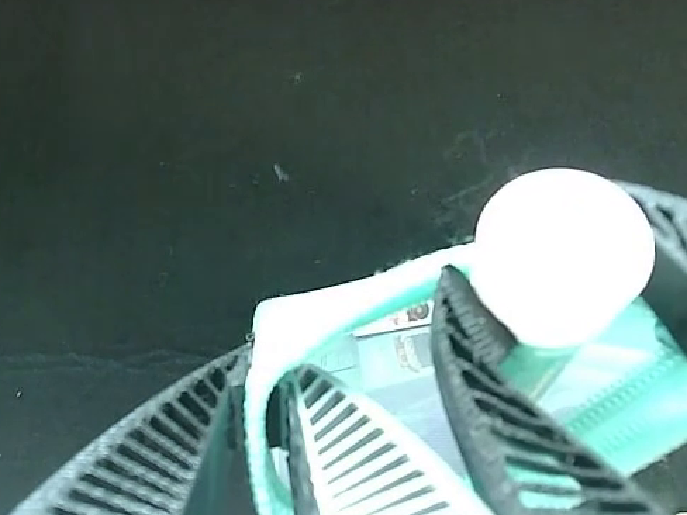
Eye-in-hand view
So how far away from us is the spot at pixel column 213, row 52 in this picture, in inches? It's 12.6 in away.
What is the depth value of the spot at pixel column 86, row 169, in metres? It's about 0.307 m away.
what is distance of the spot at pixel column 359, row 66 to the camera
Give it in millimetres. Depth: 324 mm.
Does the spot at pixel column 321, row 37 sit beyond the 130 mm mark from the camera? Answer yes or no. yes
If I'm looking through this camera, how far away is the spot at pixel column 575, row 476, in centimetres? The camera is 10.3 cm from the spot at pixel column 575, row 476.
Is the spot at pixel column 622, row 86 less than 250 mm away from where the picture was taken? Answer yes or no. no
